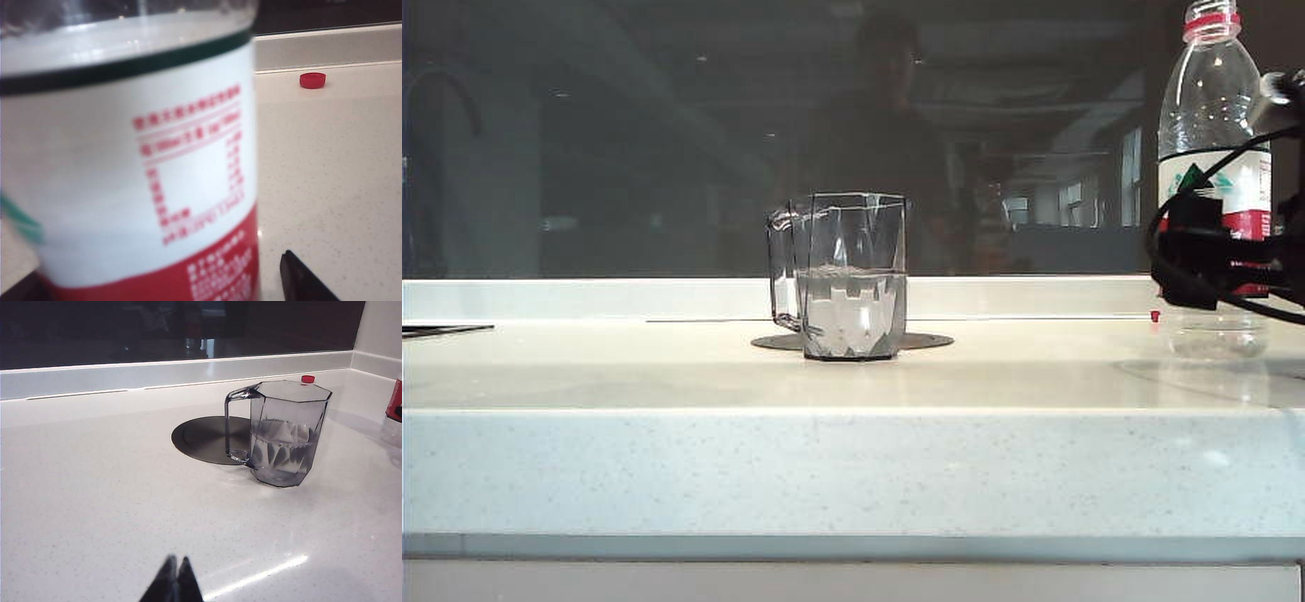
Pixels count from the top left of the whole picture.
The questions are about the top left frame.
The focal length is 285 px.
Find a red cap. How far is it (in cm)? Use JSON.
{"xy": [312, 79], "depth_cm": 38.6}
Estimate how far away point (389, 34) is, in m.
0.429
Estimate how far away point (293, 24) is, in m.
0.452
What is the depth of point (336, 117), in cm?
30.7
